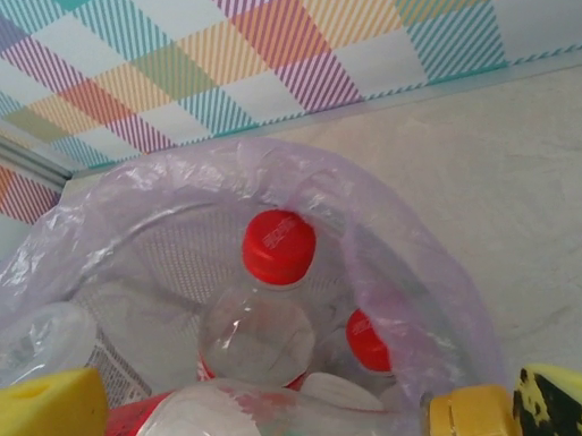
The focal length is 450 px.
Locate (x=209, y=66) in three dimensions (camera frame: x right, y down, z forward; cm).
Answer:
(-10.5, -19.7, 58.0)

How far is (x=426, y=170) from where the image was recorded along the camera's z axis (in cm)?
48.0

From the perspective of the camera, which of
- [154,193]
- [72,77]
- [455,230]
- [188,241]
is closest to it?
[154,193]

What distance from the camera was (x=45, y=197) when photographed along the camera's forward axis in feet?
3.08

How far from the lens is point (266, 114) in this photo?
65.6 centimetres

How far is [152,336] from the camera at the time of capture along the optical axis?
27.4cm

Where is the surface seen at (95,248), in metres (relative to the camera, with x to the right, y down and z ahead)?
(-0.104, 0.016, 0.238)

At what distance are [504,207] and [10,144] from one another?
871 mm

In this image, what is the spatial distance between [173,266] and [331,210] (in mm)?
132

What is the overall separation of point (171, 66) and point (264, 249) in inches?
19.18

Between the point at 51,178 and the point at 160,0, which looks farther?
the point at 51,178

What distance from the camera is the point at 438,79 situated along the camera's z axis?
0.53 m

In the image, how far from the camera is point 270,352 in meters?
0.23

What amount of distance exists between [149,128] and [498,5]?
54.0cm

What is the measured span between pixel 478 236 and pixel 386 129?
7.00 inches

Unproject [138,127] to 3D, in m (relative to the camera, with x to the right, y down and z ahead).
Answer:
(-0.251, -0.150, 0.742)

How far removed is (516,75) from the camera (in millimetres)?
475

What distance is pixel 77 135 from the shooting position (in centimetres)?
79.9

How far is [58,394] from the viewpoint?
0.08 meters

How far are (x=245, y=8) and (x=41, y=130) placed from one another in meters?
0.52

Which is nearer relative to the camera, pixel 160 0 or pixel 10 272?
pixel 10 272

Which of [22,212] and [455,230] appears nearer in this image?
[455,230]

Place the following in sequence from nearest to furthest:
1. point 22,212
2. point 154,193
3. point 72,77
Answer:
point 154,193
point 72,77
point 22,212
